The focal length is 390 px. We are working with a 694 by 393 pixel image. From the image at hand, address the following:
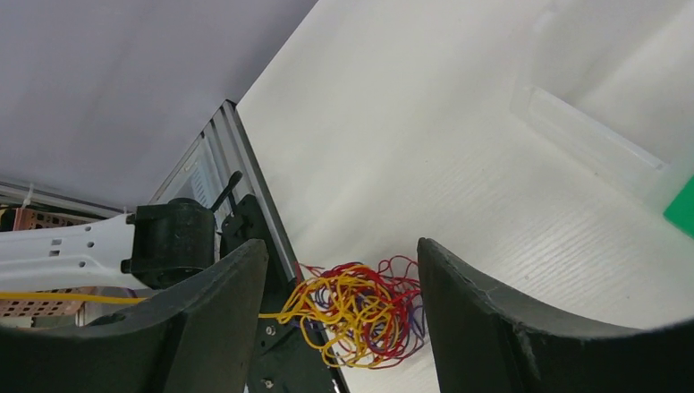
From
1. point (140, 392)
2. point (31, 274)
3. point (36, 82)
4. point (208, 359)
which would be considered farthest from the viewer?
point (36, 82)

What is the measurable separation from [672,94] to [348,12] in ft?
1.191

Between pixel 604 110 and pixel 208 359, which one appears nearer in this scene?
pixel 208 359

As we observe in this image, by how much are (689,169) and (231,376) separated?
231 millimetres

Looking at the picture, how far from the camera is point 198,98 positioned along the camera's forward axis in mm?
625

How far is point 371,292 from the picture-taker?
29.7cm

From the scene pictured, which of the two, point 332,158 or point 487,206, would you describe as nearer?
point 487,206

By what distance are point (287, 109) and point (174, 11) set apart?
203 millimetres

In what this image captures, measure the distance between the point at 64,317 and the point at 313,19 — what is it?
771 mm

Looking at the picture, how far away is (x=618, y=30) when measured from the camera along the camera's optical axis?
11.15 inches

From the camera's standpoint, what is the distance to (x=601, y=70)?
284 mm

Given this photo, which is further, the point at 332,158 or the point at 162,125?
the point at 162,125

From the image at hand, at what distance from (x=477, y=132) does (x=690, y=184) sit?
160mm

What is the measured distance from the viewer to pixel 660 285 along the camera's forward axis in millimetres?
230

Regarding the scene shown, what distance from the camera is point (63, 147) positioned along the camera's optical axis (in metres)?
0.588

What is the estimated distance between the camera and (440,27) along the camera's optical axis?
0.392 metres

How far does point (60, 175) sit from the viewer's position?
61.8 cm

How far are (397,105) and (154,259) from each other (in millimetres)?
277

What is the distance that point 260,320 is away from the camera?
1.399 ft

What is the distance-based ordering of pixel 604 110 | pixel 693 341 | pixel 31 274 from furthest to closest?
1. pixel 31 274
2. pixel 604 110
3. pixel 693 341

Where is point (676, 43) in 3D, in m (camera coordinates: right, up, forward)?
(0.219, 0.102, 0.259)

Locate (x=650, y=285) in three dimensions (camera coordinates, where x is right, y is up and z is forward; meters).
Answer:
(0.184, -0.054, 0.233)

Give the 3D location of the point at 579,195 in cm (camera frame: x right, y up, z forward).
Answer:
(16.3, 0.1, 27.1)
